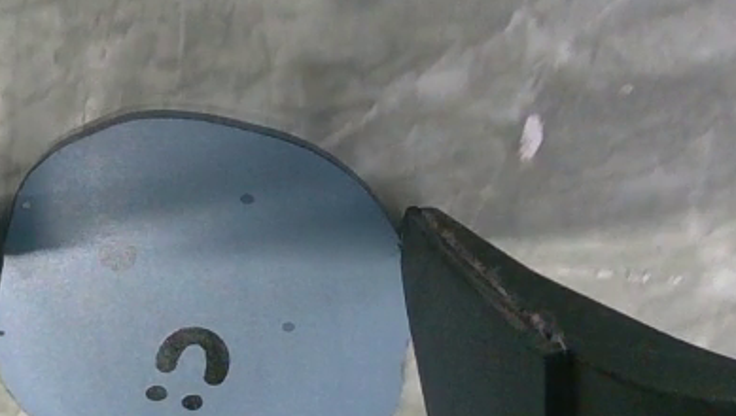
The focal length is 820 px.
Taking point 579,379 as the closer one, how much farther is point 53,52? I need it in cm. Tell me briefly.

5.1 centimetres, approximately.

Who's farther from the camera here, point 301,295 or point 564,346? Tell me briefly.

I think point 301,295.

Checking: how far is point 260,356 from my camera right now? I need it in cm. Tell me briefly.

Somewhere near 16.5 centimetres.

From this vantage point, how far off is point 250,140? I need it in cm. Tell me briefly.

Its depth is about 14.1 centimetres.

Between point 53,52 and point 260,356, what's the distance? I need it in cm. Tell me briefly.

About 7.2 centimetres apart.

Between point 678,224 and point 250,140, how far is it? I need it in cm. Tell me briefly.

Around 8.2 centimetres.

